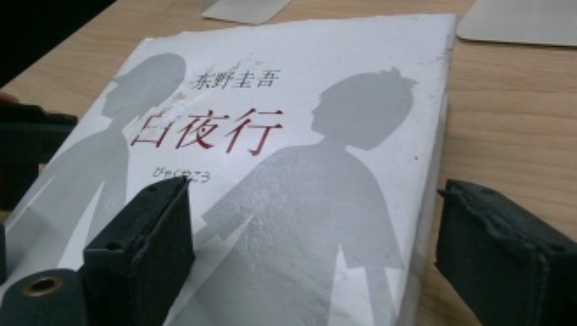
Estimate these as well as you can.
### What's the camera-distance offset of the spot at (467, 30) beyond the spot at (128, 176)?
7.1 cm

### Report the depth value at the spot at (58, 237).
11.3 cm

### For this image, determine the depth of the spot at (395, 25).
13.3 cm

### Quick sanity check: the spot at (444, 153) more than 28 cm out from the camera? (Y/N)
N

### How far off is the spot at (351, 34) from whoever took this picture?
13.8 cm

